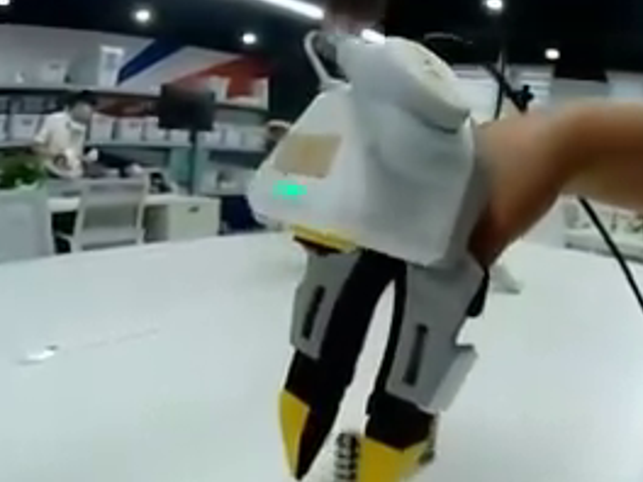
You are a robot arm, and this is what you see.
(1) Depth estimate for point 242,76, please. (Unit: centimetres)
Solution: 539.9 cm
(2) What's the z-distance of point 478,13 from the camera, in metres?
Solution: 4.265 m
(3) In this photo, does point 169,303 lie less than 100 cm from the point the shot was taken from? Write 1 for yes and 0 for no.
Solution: 1
